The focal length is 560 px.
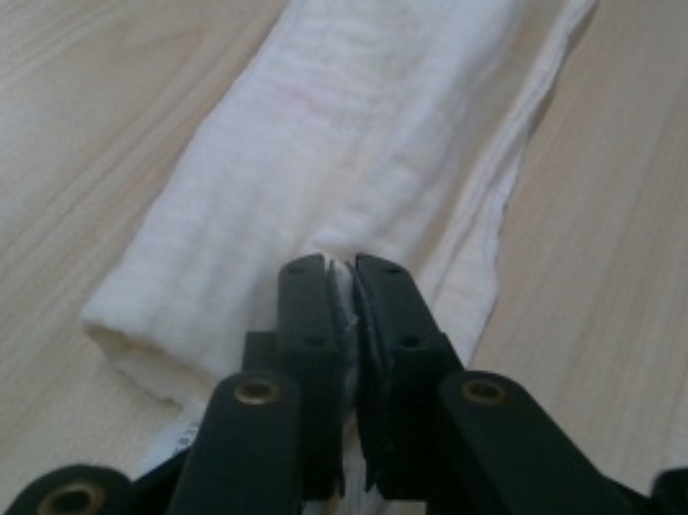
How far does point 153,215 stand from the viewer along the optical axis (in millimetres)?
115

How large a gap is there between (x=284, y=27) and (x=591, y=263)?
10.9cm

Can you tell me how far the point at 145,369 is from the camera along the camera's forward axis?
92 millimetres

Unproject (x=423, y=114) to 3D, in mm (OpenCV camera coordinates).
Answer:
(19, -36, 143)

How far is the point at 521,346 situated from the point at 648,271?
0.040 m

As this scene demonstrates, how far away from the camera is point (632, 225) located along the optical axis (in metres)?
0.148

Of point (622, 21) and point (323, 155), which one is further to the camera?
point (622, 21)

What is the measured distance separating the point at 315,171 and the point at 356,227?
0.080ft

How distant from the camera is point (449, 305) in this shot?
109 mm

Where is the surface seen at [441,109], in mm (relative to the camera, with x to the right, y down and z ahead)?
(24, -38, 146)

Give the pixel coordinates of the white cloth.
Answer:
(184,444)

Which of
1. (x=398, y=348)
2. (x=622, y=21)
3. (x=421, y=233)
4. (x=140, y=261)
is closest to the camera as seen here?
(x=398, y=348)

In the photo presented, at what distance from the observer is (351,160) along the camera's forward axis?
136 millimetres

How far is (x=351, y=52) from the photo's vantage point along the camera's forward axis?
164mm

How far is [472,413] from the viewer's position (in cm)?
6.7

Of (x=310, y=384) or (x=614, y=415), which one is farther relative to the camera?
(x=614, y=415)

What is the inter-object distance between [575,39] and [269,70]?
0.099 m

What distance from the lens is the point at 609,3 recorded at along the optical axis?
19.9 centimetres
